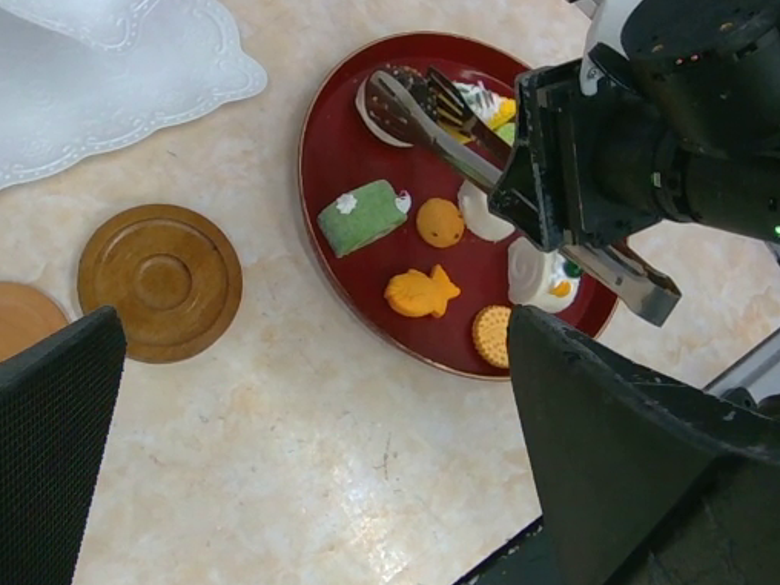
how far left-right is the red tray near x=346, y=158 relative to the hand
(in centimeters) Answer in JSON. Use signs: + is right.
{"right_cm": 2.4}
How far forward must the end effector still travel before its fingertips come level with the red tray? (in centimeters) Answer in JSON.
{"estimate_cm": 31.2}
